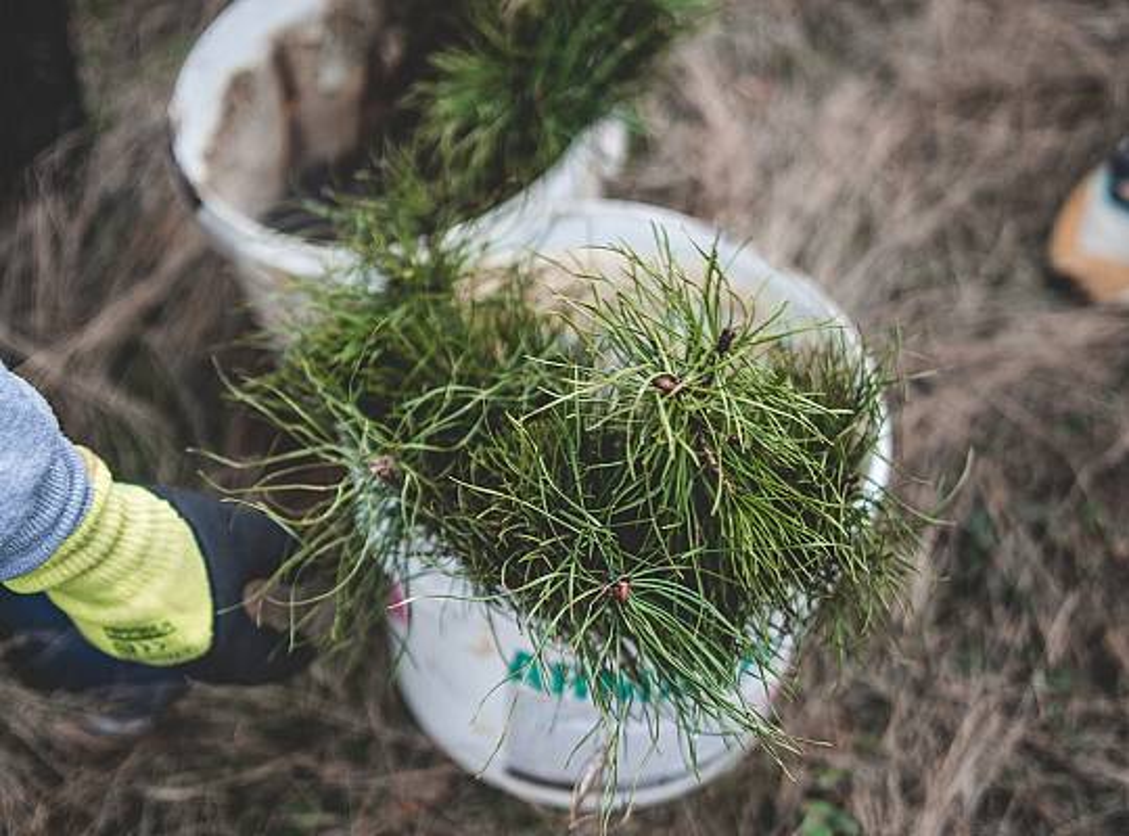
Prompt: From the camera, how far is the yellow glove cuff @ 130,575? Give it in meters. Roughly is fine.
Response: 0.98 m

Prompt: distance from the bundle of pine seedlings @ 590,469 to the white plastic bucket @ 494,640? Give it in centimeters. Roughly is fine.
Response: 12 cm

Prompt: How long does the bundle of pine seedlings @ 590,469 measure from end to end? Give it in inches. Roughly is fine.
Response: 14 in

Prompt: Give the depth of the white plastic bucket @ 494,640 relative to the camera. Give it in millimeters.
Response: 1017 mm

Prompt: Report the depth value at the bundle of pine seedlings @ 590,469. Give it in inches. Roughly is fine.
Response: 38 in

